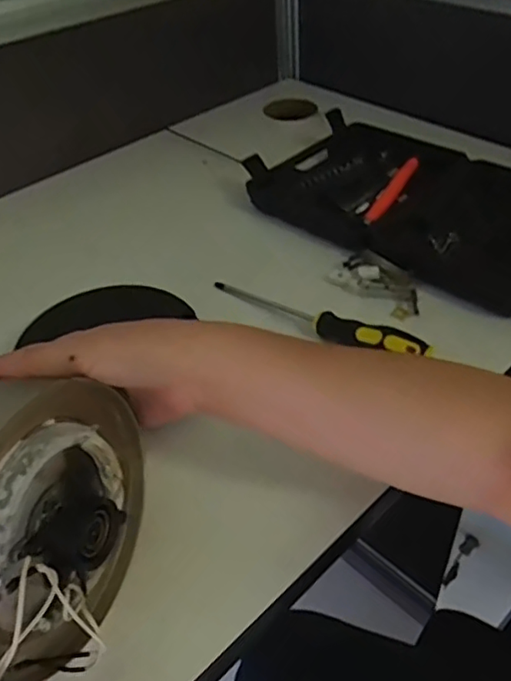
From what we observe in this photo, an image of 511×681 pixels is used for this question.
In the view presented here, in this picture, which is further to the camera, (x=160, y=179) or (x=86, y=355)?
(x=160, y=179)

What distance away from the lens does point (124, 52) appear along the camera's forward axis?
2.957 ft

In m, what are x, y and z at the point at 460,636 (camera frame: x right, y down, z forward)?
(0.218, 0.315, 0.624)

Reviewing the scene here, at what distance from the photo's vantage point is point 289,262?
61.8 cm

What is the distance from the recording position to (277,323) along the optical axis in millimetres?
550

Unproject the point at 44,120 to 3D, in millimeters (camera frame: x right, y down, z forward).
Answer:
(-277, -289, 836)

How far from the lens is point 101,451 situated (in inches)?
13.66

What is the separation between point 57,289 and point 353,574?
74.4 centimetres

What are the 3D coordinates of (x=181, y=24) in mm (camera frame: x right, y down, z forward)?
(-105, -456, 915)

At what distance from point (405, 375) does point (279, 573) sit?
0.540 ft

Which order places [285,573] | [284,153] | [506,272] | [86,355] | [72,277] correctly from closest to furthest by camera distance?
1. [86,355]
2. [285,573]
3. [506,272]
4. [72,277]
5. [284,153]

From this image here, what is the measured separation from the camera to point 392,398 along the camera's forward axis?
353 mm

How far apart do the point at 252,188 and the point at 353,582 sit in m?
0.766

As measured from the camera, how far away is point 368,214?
24.88 inches

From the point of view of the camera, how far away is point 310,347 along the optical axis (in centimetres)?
36.0

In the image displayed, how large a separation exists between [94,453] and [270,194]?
0.424m

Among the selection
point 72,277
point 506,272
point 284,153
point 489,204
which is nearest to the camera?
point 506,272

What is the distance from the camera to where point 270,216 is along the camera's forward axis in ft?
2.231

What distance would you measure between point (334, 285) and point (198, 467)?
23.7 centimetres

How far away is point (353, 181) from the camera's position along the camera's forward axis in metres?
0.680

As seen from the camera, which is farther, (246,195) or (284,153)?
(284,153)

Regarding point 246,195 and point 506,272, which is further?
point 246,195

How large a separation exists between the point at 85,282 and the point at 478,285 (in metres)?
0.443
